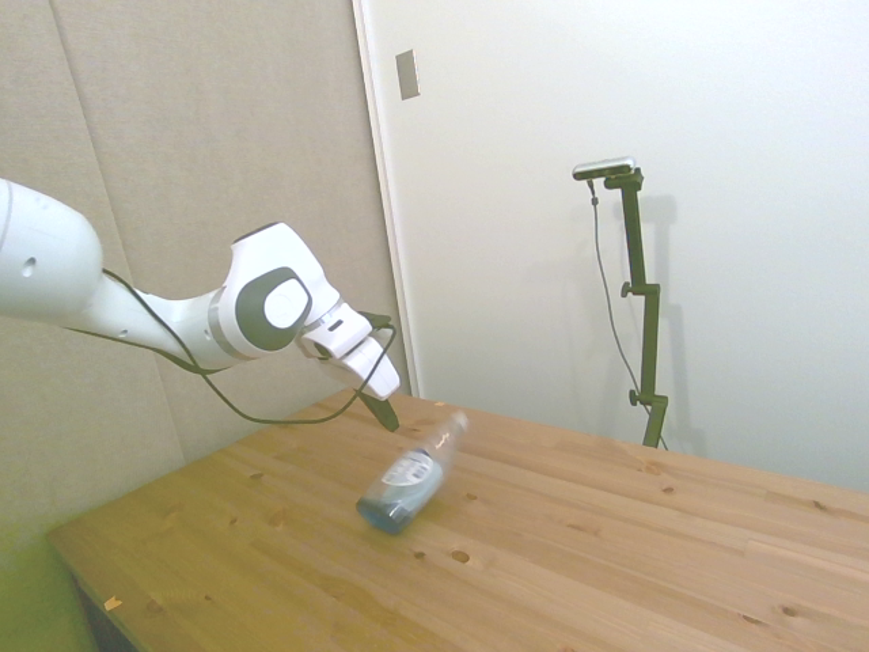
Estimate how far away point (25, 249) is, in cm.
41.0
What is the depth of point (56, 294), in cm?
43.9
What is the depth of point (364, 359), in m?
0.665
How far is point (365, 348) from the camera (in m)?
0.670
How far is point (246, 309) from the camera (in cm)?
58.1
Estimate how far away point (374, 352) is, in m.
0.671
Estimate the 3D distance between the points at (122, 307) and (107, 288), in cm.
2.6
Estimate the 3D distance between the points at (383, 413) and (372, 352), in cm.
14.4
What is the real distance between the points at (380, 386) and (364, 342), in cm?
5.9
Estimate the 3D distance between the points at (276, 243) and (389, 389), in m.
0.227
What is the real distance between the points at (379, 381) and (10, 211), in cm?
40.0
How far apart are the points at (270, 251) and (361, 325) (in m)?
0.140
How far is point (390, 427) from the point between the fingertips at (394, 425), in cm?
1.4
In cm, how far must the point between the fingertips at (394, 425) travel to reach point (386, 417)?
3.0
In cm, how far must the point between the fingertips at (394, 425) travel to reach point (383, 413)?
3.9
